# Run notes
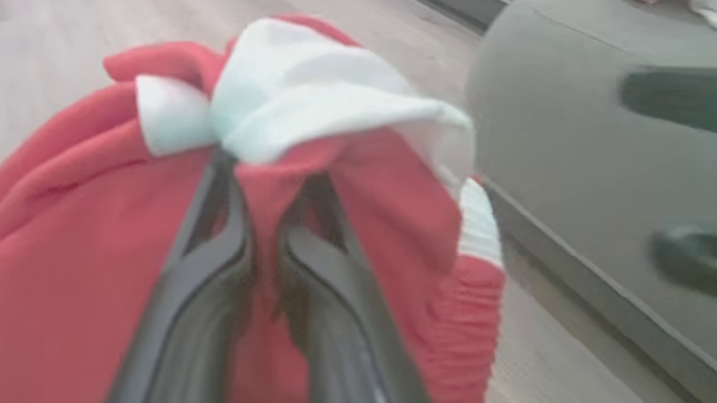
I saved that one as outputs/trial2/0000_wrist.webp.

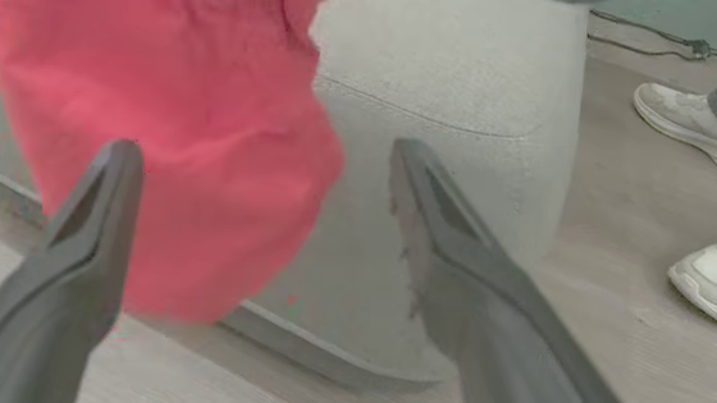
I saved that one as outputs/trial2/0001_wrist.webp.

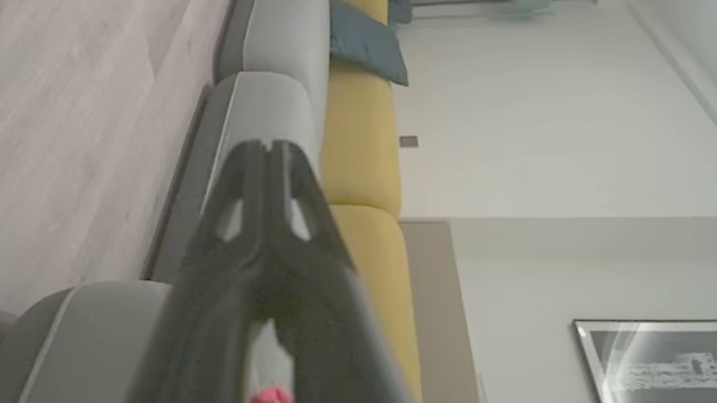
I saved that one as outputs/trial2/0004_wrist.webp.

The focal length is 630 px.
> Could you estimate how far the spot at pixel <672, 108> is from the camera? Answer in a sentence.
The camera depth at the spot at pixel <672, 108> is 396.0 centimetres.
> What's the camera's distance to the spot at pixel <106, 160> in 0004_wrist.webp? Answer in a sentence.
The estimated depth of the spot at pixel <106, 160> in 0004_wrist.webp from the camera is 122.9 centimetres.
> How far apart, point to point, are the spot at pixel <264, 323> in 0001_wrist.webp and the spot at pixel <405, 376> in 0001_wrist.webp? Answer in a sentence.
As the crow flies, the spot at pixel <264, 323> in 0001_wrist.webp to the spot at pixel <405, 376> in 0001_wrist.webp is 12.8 centimetres.
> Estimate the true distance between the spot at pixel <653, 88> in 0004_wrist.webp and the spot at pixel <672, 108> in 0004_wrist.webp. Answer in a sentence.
The Euclidean distance from the spot at pixel <653, 88> in 0004_wrist.webp to the spot at pixel <672, 108> in 0004_wrist.webp measures 19.5 centimetres.
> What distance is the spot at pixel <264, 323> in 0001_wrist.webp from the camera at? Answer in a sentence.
The spot at pixel <264, 323> in 0001_wrist.webp sits 57.7 centimetres from the camera.
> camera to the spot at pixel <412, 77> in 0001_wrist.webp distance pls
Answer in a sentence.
Seen from the camera, the spot at pixel <412, 77> in 0001_wrist.webp lies at a depth of 43.7 centimetres.
